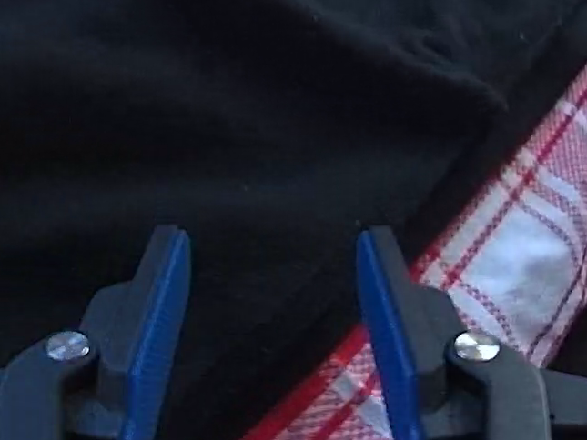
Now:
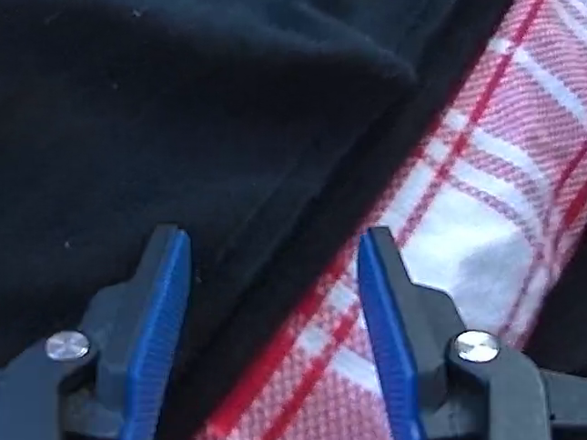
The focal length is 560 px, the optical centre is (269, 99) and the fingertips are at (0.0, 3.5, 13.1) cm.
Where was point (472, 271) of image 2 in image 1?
[531, 274]
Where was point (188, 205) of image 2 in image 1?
[305, 191]
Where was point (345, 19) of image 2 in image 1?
[452, 59]
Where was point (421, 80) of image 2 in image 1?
[509, 112]
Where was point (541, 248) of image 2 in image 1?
[580, 270]
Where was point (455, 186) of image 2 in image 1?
[522, 208]
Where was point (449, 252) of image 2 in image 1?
[515, 255]
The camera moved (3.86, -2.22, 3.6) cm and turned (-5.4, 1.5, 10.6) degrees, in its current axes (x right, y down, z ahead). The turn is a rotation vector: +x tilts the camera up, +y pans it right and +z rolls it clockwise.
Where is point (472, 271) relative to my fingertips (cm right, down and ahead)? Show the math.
Same point in image 1: (531, 274)
Lens distortion: significant, but it mostly cancels in the depth
Corrected for the turn = (531, 274) rotated by (5.4, -1.5, -10.6) degrees = (530, 168)
Shift in y = 168 - 271 = -103 px
Pixels from centre = 168 - 99 = 69 px
Depth = (focal length × move down - pixels from centre × move ahead) / shift = (560 × (-2.22) - 69 × 3.6) / (-103) = (-1243.2 - 248.4) / (-103) = -1491.6 / (-103) = 14.5 cm
Right of the camera ≈ 5.7 cm
Down from the camera ≈ 4.9 cm
From the fingertips = (right, down, depth) - fingertips = (5.7, 4.9, 14.5) - (0.0, 3.5, 13.1) = (5.7, 1.4, 1.4) cm
Would the fingertips close on that exact spot? no
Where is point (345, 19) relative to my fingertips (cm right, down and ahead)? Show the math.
Same point in image 1: (452, 59)
Lens distortion: too large to triangulate
Estimated depth ≈ 17.7 cm
Right of the camera = (x - centre x) × depth / focal length = (345 - 269) × 17.7 / 560 = 2.4 cm
Down from the camera = (y - centre y) × depth / focal length = (19 - 99) × 17.7 / 560 = -2.5 cm
From the fingertips = (right, down, depth) - fingertips = (2.4, -2.5, 17.7) - (0.0, 3.5, 13.1) = (2.4, -6.0, 4.6) cm
Would the fingertips close on that exact spot? no
